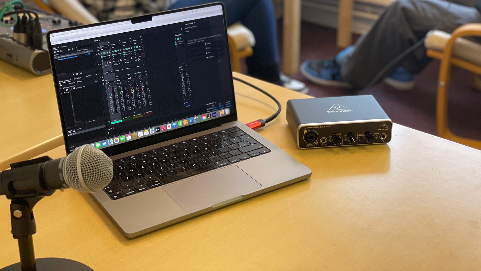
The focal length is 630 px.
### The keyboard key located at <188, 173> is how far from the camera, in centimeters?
Approximately 96.0cm

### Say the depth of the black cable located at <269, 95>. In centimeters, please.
Approximately 119.5cm

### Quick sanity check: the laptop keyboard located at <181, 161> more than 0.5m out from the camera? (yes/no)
Yes

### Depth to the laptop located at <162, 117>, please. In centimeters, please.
Approximately 101.9cm

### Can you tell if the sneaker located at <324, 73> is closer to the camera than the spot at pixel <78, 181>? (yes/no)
No

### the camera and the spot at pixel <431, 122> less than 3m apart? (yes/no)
Yes

